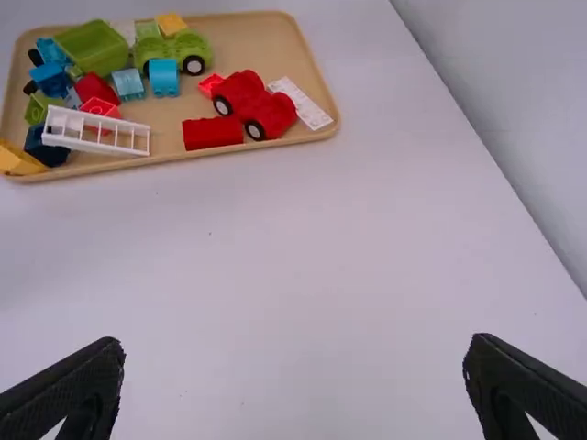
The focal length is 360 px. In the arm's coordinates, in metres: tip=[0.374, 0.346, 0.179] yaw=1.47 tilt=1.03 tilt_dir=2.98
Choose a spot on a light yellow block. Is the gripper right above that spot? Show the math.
Light yellow block: at (16, 162)
Spot straight below the gripper: (273, 422)
Offset right in the image ~ -0.250 m
Offset up in the image ~ 0.213 m
Image right, in the arm's axes = (cos(yaw), sin(yaw)) = (cos(1.47), sin(1.47)) = (0.101, 0.995)
Image up, in the arm's axes = (-sin(yaw), cos(yaw)) = (-0.995, 0.101)
Move = offset right * image right + offset up * image up = -0.250 * (0.101, 0.995) + 0.213 * (-0.995, 0.101) = (-0.237, -0.227) m
New position = tip + move = (0.374, 0.346) + (-0.237, -0.227) = (0.137, 0.119) m
Distance to move = sqrt((-0.237)**2 + (-0.227)**2) = 0.328 m
Lined up (within 0.02 m)? 0.328 >= 0.02, so no
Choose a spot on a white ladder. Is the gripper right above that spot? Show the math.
White ladder: at (68, 123)
Spot straight below the gripper: (273, 422)
Offset right in the image ~ -0.215 m
Offset up in the image ~ 0.262 m
Image right, in the arm's axes = (cos(yaw), sin(yaw)) = (cos(1.47), sin(1.47)) = (0.101, 0.995)
Image up, in the arm's axes = (-sin(yaw), cos(yaw)) = (-0.995, 0.101)
Move = offset right * image right + offset up * image up = -0.215 * (0.101, 0.995) + 0.262 * (-0.995, 0.101) = (-0.282, -0.187) m
New position = tip + move = (0.374, 0.346) + (-0.282, -0.187) = (0.092, 0.159) m
Distance to move = sqrt((-0.282)**2 + (-0.187)**2) = 0.338 m
Lined up (within 0.02 m)? 0.338 >= 0.02, so no
